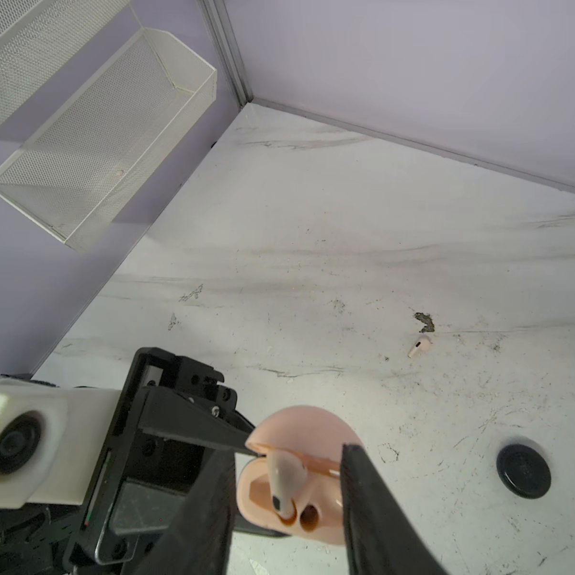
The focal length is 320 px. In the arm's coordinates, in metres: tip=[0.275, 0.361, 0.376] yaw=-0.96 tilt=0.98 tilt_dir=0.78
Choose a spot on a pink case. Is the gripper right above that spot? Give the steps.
Pink case: pixel (308, 527)
Spot straight below the gripper: (356, 468)
Offset right in the image ≈ 0.000 m
Offset up in the image ≈ -0.019 m
Image right, in the arm's axes = (cos(yaw), sin(yaw)) = (cos(-0.96), sin(-0.96)) = (0.574, -0.819)
Image up, in the arm's axes = (-sin(yaw), cos(yaw)) = (0.819, 0.574)
Move = offset right × image right + offset up × image up = 0.000 × (0.574, -0.819) + (-0.019) × (0.819, 0.574) = (-0.016, -0.011) m
New position = tip + move = (0.275, 0.361) + (-0.016, -0.011) = (0.259, 0.350) m
Distance to move = √((-0.016)² + (-0.011)²) = 0.019 m
Lined up (within 0.02 m)? 0.019 < 0.02, so yes
